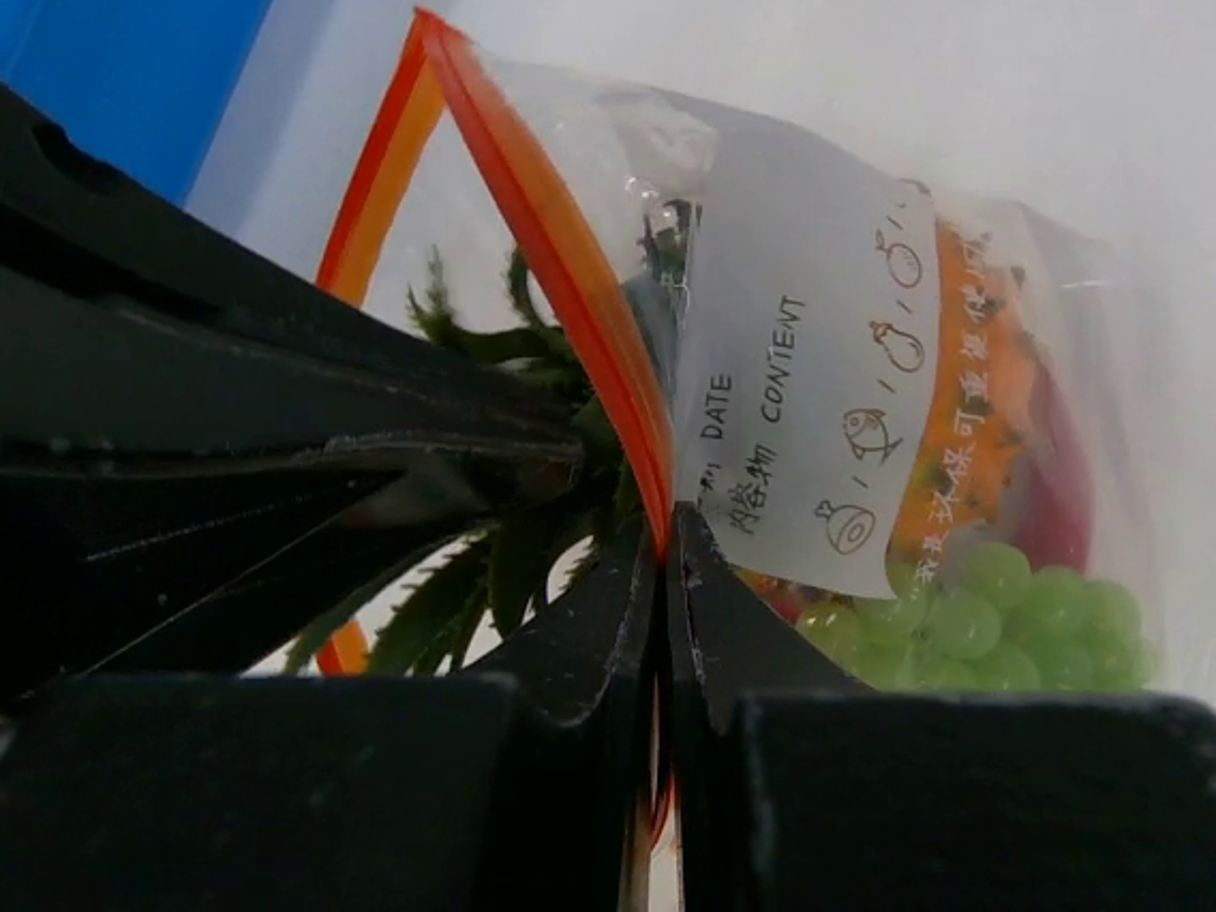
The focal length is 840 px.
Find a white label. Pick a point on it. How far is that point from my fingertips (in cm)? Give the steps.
Where the fingertips would meet: at (664, 519), depth ~ 14.9 cm
White label: at (806, 375), depth ~ 15.6 cm
Ahead = object depth - fingertip depth = 15.6 - 14.9 = 0.7 cm
Right of the fingertips ~ 2.6 cm
Down from the fingertips ~ -2.6 cm
Distance = sqrt(ahead**2 + right**2 + down**2) = sqrt(0.7**2 + 2.6**2 + (-2.6)**2) = 3.7 cm
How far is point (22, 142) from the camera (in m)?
0.079
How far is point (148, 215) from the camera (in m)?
0.091
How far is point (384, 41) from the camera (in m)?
0.387
